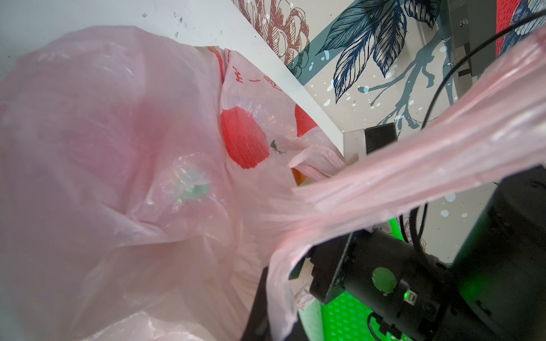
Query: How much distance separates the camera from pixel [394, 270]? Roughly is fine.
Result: approx. 5 in
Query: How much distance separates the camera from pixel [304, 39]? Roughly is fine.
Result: approx. 21 in
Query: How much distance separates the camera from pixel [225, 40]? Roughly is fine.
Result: approx. 15 in
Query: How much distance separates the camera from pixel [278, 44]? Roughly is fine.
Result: approx. 21 in
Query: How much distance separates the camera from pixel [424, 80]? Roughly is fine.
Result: approx. 25 in
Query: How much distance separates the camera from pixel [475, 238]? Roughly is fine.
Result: approx. 4 in
